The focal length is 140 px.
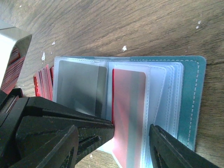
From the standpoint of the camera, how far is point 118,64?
0.411 feet

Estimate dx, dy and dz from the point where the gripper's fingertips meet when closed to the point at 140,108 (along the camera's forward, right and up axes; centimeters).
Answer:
(1.4, 2.2, 1.5)

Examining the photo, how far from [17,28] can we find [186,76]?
11.6 cm

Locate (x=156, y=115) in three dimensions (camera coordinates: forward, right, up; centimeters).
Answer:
(10.4, 3.4, -2.4)

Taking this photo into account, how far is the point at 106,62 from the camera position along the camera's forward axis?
0.442 feet

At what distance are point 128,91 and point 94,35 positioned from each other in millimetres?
83

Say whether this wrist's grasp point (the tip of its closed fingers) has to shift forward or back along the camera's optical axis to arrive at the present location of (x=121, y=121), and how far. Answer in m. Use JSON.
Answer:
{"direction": "forward", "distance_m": 0.032}

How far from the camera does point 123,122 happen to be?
124mm

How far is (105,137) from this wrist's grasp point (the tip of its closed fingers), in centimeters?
3.9

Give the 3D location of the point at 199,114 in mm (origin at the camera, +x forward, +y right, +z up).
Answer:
(93, 60, -21)

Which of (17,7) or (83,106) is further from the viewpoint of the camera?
(17,7)

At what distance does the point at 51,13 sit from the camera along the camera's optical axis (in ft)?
0.73

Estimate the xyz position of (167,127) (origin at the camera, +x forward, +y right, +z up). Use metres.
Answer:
(0.102, 0.042, -0.033)

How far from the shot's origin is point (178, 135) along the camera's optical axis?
10.1cm

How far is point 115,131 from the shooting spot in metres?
0.13

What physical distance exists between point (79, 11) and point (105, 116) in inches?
5.37

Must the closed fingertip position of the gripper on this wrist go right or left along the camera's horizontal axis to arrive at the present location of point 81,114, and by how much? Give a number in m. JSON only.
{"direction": "left", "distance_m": 0.029}

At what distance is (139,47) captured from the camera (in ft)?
0.40

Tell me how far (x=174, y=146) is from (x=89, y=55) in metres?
0.13

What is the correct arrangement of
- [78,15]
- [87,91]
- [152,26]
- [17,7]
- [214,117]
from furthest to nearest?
1. [17,7]
2. [78,15]
3. [87,91]
4. [152,26]
5. [214,117]

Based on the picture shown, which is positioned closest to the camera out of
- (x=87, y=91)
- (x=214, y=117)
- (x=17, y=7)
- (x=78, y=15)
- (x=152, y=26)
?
(x=214, y=117)

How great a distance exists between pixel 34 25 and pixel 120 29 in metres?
0.22

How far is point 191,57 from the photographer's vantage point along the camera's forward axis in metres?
0.10

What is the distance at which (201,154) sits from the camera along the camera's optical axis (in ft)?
0.31

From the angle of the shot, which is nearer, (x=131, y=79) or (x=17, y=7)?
(x=131, y=79)

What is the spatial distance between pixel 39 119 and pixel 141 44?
103 mm

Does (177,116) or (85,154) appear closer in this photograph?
(177,116)
